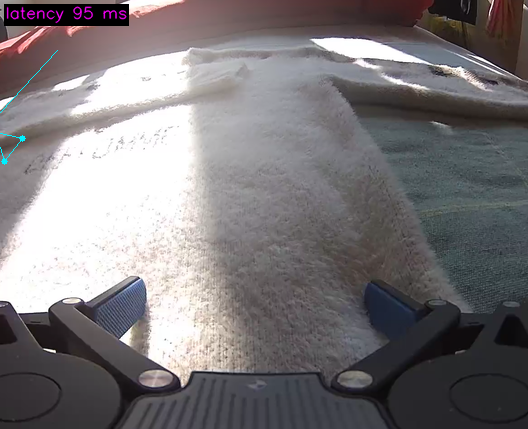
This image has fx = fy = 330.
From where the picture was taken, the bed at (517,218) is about 17.5 centimeters away.
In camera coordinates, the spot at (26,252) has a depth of 17.1 centimeters.
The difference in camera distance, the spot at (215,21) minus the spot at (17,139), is 40.3 centimeters.
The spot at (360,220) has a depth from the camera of 17.4 centimeters.
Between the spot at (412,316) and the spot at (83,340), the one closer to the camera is the spot at (83,340).
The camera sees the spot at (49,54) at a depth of 68.1 centimeters.
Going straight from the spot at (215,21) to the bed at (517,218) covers 75.4 centimeters.
